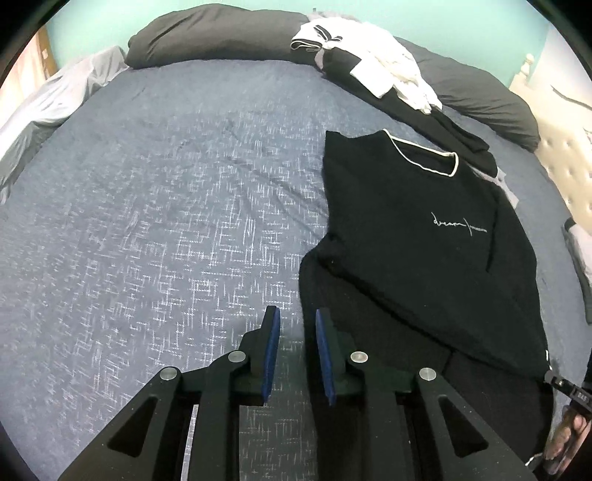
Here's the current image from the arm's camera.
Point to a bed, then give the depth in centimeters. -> (148, 207), 22.2 cm
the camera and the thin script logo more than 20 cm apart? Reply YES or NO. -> YES
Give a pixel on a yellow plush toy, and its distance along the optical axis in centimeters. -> No yellow plush toy visible
